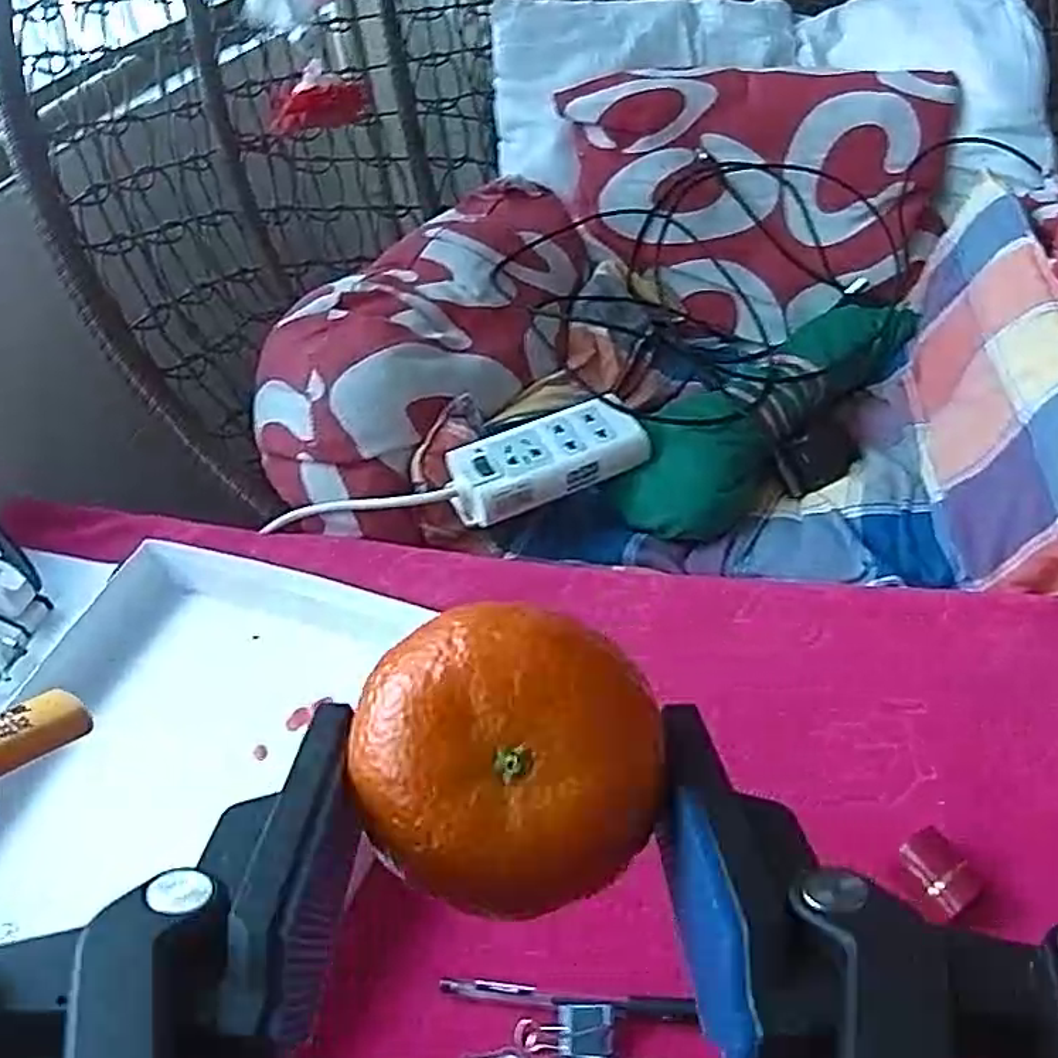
the orange aperture needed = 3.9 cm
distance camera to the orange = 9.8 cm
